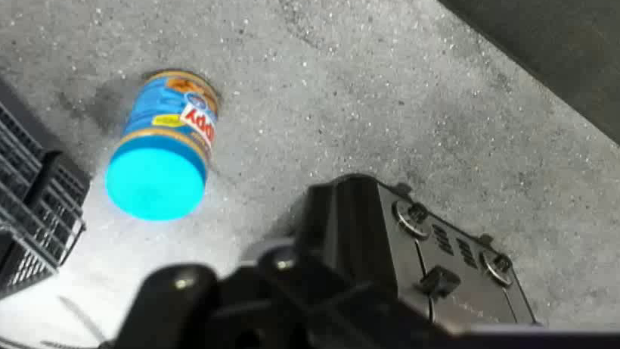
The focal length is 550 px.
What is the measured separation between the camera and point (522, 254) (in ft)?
2.304

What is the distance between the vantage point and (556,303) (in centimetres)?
77.0

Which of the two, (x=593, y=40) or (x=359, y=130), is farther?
(x=593, y=40)

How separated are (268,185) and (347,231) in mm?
111

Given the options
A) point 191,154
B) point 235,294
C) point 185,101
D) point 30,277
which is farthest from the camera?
point 30,277

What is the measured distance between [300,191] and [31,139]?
0.258 metres

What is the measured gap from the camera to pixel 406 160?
0.599 meters

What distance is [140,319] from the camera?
0.333 feet

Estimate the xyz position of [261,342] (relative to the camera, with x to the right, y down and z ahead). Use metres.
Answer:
(-0.010, 0.035, 0.120)

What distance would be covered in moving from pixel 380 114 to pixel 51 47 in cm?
30.3

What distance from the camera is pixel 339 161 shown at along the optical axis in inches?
23.43

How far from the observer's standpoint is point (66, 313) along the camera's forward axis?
70.9 cm

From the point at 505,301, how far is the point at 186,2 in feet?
1.454

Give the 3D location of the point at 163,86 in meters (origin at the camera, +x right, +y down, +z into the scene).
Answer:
(-0.124, -0.076, 0.494)

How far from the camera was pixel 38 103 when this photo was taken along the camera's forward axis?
53.7 centimetres

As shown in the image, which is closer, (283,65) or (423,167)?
(283,65)

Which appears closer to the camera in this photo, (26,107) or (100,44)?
(100,44)

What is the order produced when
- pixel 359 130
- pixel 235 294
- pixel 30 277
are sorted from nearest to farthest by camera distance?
1. pixel 235 294
2. pixel 30 277
3. pixel 359 130

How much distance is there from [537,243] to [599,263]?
111mm

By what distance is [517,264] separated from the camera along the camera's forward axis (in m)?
0.714

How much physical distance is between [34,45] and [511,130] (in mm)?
464

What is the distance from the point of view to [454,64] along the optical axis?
529 mm

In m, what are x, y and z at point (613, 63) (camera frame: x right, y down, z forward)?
(0.760, -0.276, 1.301)
